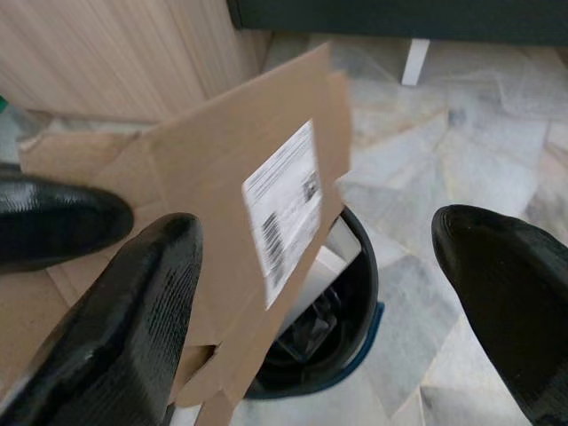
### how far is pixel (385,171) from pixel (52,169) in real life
Around 29.8 inches

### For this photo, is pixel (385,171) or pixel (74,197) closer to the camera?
Pixel (74,197)

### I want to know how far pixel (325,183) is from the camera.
Around 11.6 inches

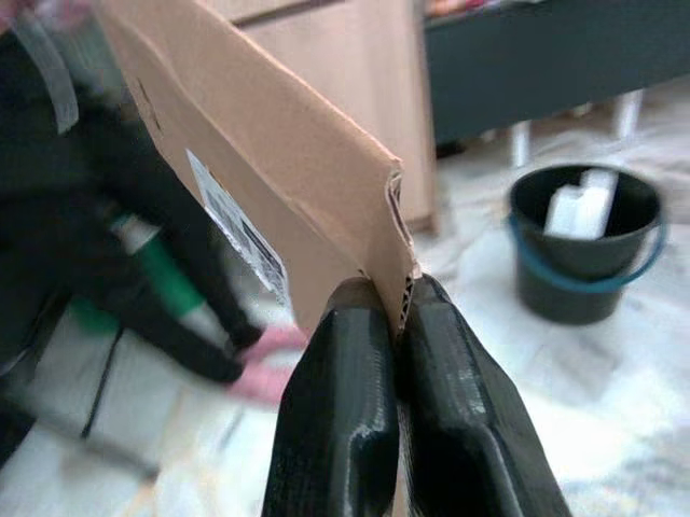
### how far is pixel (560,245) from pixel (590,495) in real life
Around 17.3 inches

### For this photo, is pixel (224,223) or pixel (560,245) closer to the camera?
Pixel (224,223)

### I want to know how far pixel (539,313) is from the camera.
Around 39.6 inches

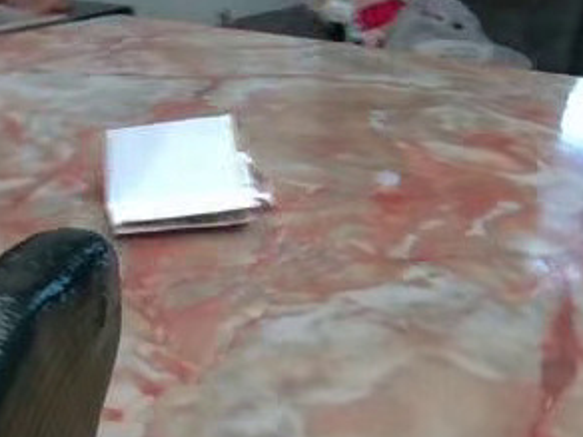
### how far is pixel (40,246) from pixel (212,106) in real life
Around 26.1 inches

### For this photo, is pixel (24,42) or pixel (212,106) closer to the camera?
Pixel (212,106)

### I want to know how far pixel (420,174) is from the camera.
Around 23.5 inches

